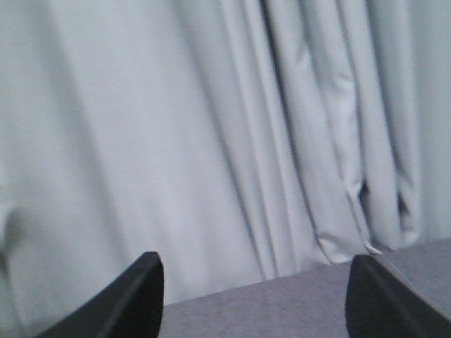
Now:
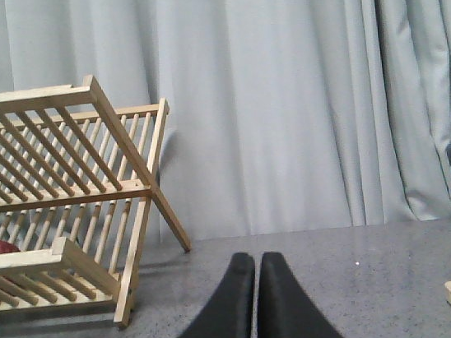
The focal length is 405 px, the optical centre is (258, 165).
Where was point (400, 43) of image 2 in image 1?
[300, 73]
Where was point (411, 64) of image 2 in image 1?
[315, 98]
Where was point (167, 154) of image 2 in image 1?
[10, 235]
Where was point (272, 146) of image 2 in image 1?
[157, 202]
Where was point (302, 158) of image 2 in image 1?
[196, 215]
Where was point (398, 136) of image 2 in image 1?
[304, 177]
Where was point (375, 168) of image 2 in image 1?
[282, 216]
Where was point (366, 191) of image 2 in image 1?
[274, 241]
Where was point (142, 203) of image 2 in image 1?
out of view
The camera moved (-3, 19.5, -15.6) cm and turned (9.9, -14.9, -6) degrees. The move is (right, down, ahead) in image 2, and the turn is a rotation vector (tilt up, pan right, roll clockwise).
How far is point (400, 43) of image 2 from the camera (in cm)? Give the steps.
Match in image 1: (300, 73)
Lens distortion: small
Corrected for the turn = (300, 73) rotated by (-9.9, 14.9, 6) degrees = (416, 152)
Parallax in y = 152 - 43 = 109 px
Pixels from centre = 152 - 165 = -13 px
Depth = (focal length × move down - pixels from centre × move ahead) / parallax = (405 × 19.5 - (-13) × (-15.6)) / 109 = (7897.5 - 202.8) / 109 = 7694.7 / 109 = 70.6 cm
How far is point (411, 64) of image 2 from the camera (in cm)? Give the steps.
Match in image 1: (315, 98)
Lens distortion: small
Corrected for the turn = (315, 98) rotated by (-9.9, 14.9, 6) degrees = (431, 179)
Parallax in y = 179 - 64 = 115 px
Pixels from centre = 179 - 165 = 14 px
Depth = (focal length × move down - pixels from centre × move ahead) / parallax = (405 × 19.5 - 14 × (-15.6)) / 115 = (7897.5 - (-218.4)) / 115 = 8115.9 / 115 = 70.6 cm
